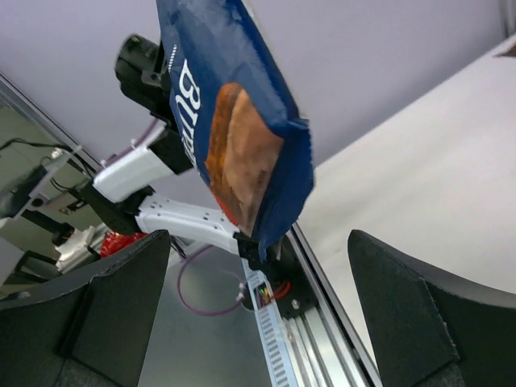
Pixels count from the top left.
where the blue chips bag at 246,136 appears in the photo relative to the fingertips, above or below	above
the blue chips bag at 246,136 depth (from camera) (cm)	13.6
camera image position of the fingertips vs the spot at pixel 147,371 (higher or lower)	higher
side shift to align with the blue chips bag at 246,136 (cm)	left by 0.5
